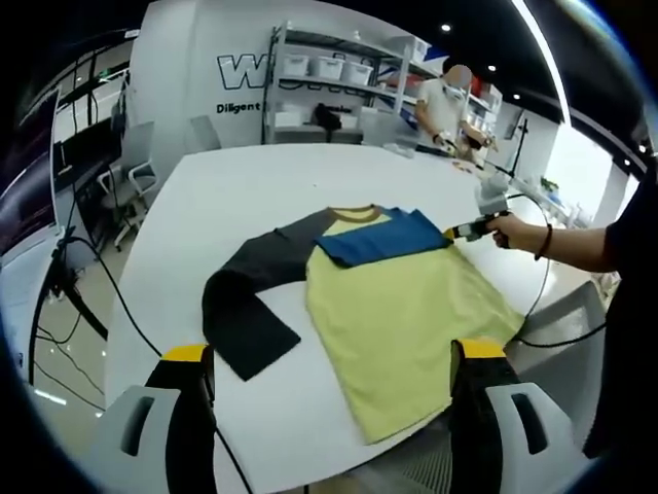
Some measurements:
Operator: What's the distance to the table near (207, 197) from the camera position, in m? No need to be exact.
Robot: 0.50 m
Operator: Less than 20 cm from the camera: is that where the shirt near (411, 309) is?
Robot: no
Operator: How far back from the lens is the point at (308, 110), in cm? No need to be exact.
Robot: 224 cm
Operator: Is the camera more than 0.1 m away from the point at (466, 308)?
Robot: yes
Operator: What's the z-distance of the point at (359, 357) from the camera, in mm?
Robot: 233 mm
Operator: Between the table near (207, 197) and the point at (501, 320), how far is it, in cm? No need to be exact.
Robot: 72 cm
